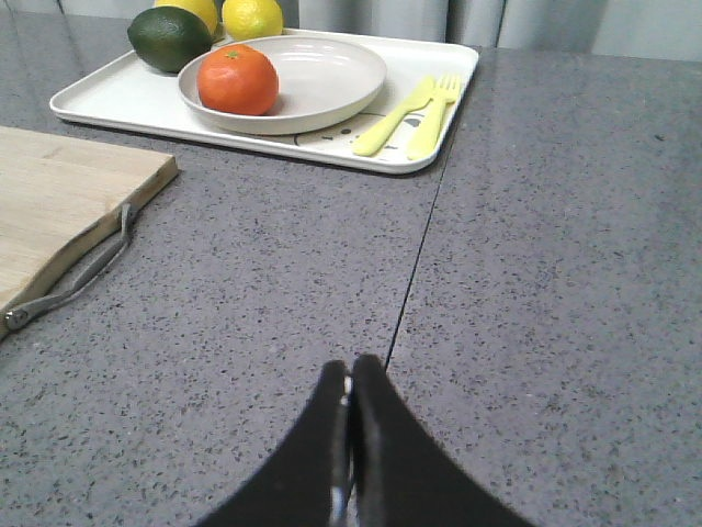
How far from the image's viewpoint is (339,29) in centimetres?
71.3

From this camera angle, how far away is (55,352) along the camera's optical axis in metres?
0.30

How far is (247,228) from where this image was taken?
38.4cm

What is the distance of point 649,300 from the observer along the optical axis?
32.3 centimetres

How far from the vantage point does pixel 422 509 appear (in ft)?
0.21

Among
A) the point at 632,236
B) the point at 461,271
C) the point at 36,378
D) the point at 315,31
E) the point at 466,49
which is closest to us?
the point at 36,378

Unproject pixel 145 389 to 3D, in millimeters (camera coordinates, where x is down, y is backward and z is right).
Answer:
(72, -281, -105)

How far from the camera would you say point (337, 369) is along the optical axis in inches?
4.20

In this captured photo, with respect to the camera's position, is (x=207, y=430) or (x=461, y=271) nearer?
(x=207, y=430)

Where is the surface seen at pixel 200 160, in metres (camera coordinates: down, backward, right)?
(-0.076, -0.459, -0.125)

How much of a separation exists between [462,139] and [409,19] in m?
0.27

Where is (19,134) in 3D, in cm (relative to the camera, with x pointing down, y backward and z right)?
(-9.9, -46.5, -28.0)

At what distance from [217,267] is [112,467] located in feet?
0.45

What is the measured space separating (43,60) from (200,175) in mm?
344

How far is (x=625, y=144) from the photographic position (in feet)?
1.53

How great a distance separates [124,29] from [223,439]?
2.127 ft

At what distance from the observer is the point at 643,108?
0.52 m

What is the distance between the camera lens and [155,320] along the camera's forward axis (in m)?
0.32

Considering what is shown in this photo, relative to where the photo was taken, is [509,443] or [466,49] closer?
[509,443]

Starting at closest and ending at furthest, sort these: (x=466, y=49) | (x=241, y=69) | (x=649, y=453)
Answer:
1. (x=649, y=453)
2. (x=241, y=69)
3. (x=466, y=49)

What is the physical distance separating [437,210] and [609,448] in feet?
0.65

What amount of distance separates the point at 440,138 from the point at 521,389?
23.7 cm

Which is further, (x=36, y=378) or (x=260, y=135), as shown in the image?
(x=260, y=135)
